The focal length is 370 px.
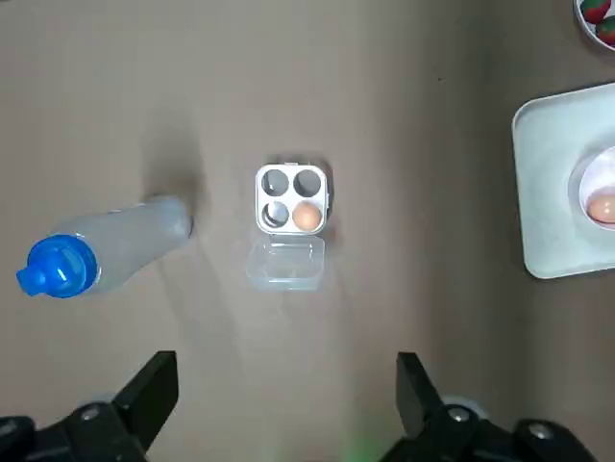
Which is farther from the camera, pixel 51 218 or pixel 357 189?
pixel 51 218

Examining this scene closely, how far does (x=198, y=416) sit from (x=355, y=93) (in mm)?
604

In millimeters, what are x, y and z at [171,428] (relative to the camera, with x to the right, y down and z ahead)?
(-250, 349, 671)

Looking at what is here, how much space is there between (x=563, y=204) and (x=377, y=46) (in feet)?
1.18

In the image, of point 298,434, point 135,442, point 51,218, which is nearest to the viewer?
point 135,442

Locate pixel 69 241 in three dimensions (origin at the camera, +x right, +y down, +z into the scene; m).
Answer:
(-0.235, 0.005, 0.363)

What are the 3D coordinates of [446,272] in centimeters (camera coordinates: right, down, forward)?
(21.5, 5.7, 58.3)

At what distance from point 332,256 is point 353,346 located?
158 millimetres

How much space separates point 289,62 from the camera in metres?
0.54

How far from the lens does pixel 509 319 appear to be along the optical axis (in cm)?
59.1

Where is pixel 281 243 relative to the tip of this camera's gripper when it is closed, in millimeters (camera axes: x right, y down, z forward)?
(-35, -40, 425)

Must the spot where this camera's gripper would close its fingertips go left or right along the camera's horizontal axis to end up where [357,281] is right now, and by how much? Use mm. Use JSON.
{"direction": "right", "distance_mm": 86}

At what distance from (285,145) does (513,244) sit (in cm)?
37.9

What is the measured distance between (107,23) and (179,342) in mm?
508

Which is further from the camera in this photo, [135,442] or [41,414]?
[41,414]

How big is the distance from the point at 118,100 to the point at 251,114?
20.5 centimetres

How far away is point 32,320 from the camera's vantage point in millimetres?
647

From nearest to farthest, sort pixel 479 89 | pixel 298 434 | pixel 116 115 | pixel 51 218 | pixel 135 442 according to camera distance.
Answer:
pixel 135 442, pixel 479 89, pixel 116 115, pixel 51 218, pixel 298 434

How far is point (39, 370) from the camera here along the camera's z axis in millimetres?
666

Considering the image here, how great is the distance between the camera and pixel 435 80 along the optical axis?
52.9 centimetres

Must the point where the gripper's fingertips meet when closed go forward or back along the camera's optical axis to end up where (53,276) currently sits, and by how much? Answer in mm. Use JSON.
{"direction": "forward", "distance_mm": 197}

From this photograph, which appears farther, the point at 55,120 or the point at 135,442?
the point at 55,120

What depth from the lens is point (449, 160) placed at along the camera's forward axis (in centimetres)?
55.0

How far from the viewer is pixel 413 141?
1.798ft

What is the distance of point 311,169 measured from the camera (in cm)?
53.4

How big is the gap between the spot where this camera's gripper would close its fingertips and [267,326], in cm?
48.0

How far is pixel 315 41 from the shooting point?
53.0 centimetres
